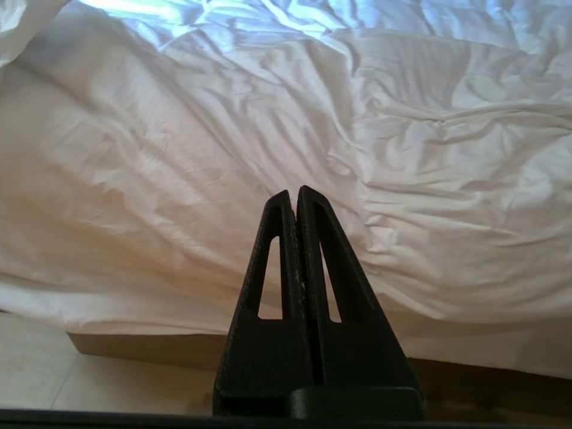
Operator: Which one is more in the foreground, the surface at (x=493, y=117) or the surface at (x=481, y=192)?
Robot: the surface at (x=481, y=192)
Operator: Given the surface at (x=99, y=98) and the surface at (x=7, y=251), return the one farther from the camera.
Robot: the surface at (x=7, y=251)
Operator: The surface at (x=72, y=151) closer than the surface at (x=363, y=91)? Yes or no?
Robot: yes
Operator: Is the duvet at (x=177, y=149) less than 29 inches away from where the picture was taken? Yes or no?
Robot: yes
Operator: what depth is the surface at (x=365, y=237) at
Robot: 16.0 inches
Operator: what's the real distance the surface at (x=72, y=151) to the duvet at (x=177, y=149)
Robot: 4.7 inches
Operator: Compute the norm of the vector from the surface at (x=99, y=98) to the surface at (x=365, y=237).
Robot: 13.0 inches
